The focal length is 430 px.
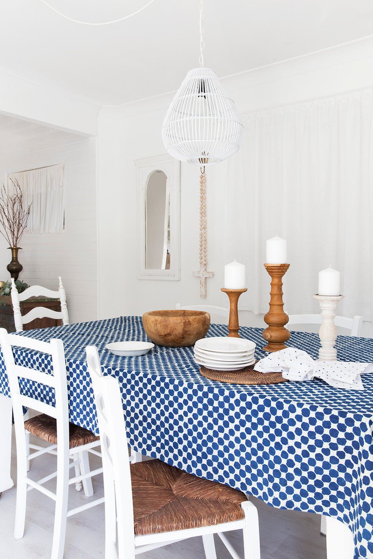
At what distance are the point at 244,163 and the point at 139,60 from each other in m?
1.11

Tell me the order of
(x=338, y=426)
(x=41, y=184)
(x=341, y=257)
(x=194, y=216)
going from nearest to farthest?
(x=338, y=426), (x=341, y=257), (x=194, y=216), (x=41, y=184)

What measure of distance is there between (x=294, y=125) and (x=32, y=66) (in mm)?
2084

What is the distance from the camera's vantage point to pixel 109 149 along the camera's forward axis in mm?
4352

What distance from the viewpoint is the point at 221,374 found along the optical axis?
4.64 ft

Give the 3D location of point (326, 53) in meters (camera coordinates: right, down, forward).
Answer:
(1.00, -1.61, 3.08)

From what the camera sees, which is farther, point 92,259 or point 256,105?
point 92,259

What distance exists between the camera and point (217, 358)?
146 centimetres

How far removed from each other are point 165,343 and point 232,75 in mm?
2600

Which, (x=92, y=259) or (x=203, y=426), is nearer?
(x=203, y=426)

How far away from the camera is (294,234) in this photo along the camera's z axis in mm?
3270

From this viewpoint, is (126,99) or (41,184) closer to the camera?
(126,99)

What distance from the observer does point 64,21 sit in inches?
106

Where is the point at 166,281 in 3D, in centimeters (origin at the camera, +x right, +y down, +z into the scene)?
(-19, 1, 410)

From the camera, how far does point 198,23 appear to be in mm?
2729

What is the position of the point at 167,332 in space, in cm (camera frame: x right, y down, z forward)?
(-8, 22, 179)

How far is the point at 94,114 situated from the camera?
421 centimetres

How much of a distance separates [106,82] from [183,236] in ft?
4.82

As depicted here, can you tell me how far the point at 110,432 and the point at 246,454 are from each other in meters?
0.39

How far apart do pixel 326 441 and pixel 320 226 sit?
2.32m

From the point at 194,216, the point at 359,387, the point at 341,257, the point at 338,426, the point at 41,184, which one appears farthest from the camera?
the point at 41,184

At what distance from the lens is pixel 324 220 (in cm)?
314

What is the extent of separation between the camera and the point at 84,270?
14.6 feet
